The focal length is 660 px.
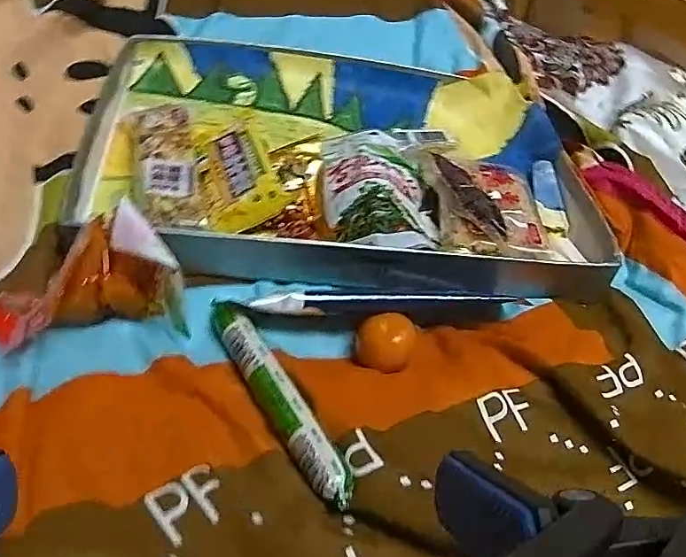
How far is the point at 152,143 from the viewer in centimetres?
40.5

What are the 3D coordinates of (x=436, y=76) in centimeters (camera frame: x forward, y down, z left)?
(56.3, -17.8, -8.7)

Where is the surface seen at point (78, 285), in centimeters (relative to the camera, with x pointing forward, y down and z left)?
(30.0, 0.3, 12.8)

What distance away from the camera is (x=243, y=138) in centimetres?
42.4

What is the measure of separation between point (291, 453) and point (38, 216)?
209mm

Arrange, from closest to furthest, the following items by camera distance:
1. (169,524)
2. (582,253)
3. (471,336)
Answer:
(169,524)
(471,336)
(582,253)

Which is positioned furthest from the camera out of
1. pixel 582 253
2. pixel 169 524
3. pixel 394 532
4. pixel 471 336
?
pixel 582 253

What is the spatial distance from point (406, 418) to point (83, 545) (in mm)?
156

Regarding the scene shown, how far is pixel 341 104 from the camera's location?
0.538 metres

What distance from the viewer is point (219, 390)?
0.966 ft

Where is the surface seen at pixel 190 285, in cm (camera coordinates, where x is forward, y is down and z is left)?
(35.9, 0.4, 8.5)

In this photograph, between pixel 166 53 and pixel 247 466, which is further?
pixel 166 53

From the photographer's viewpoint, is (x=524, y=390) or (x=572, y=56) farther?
(x=572, y=56)

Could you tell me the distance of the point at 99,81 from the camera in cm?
46.4

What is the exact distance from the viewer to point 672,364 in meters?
0.364

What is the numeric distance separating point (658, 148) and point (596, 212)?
0.154 meters

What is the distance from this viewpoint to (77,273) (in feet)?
0.985

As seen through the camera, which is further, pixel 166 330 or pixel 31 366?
pixel 166 330

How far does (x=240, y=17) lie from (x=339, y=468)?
1.497ft

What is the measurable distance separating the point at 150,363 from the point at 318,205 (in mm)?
157

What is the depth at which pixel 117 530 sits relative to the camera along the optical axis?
21.1 cm

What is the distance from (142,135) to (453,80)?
0.950 ft

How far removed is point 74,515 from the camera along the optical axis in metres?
0.208
